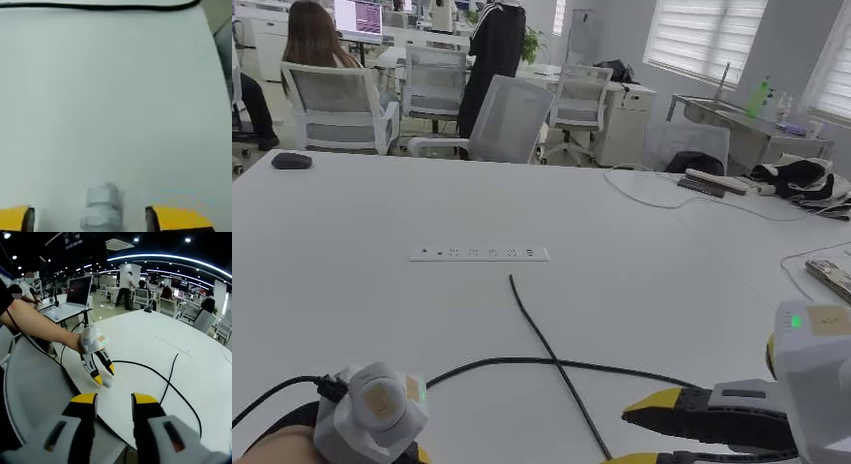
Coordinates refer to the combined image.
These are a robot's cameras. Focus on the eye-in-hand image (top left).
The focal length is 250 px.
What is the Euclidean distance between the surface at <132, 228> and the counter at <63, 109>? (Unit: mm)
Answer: Approx. 97 mm
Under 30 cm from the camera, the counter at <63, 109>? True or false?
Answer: True
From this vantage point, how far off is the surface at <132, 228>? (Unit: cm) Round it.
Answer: Approx. 14 cm
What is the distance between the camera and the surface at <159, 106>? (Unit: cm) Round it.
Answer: Approx. 19 cm
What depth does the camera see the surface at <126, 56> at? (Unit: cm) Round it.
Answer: Approx. 22 cm
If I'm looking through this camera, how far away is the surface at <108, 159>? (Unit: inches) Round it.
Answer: Approx. 6 in
